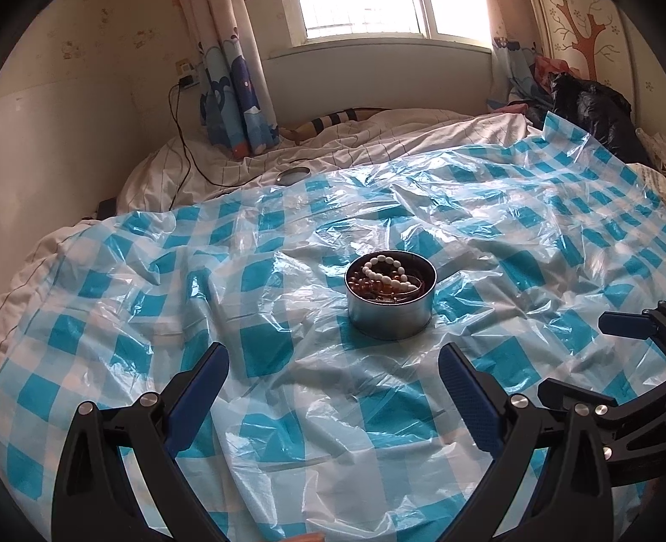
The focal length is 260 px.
[INFO] the surface at <115, 212> depth value (centimetres): 54.4
[INFO] the surface at <412, 432> depth value (centimetres): 17.5
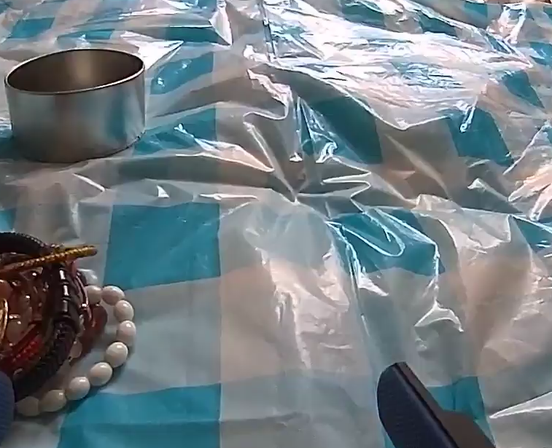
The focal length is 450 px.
[INFO] the surface at <180, 151> depth value (centimetres): 26.3
[INFO] the surface at <170, 443> depth value (centimetres): 12.3
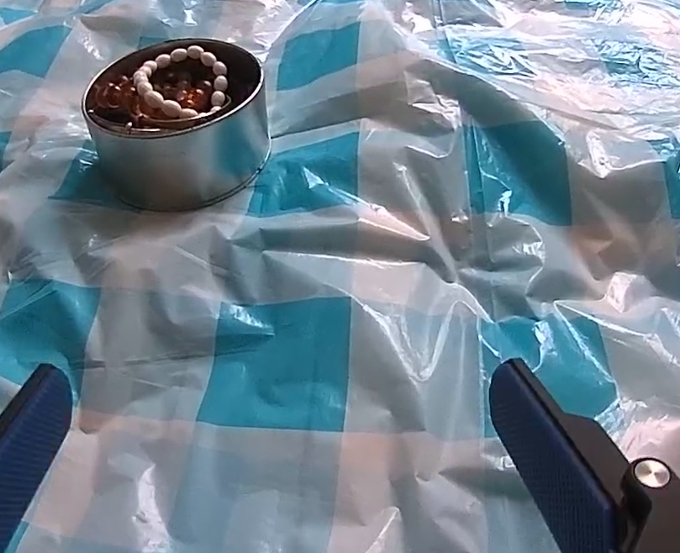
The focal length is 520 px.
[INFO] the surface at <158, 321> depth value (centimetres): 21.0
[INFO] the surface at <471, 533> depth value (centimetres): 15.1
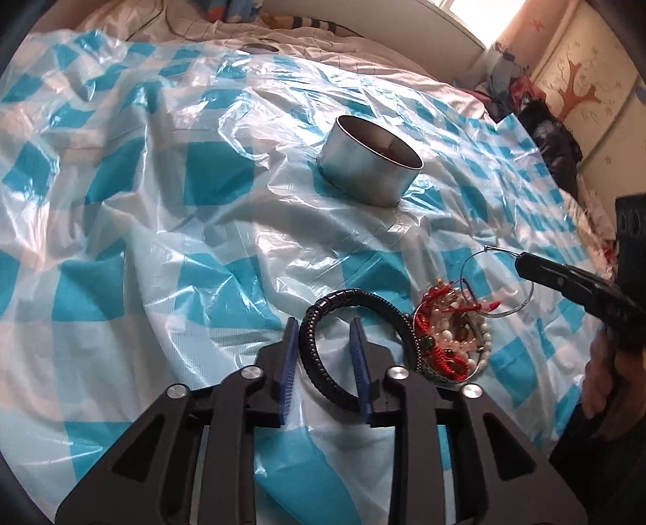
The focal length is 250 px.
[INFO] the surface at <439, 323> depth value (centimetres): 17.4
[INFO] the surface at <194, 116> depth value (centimetres): 17.5
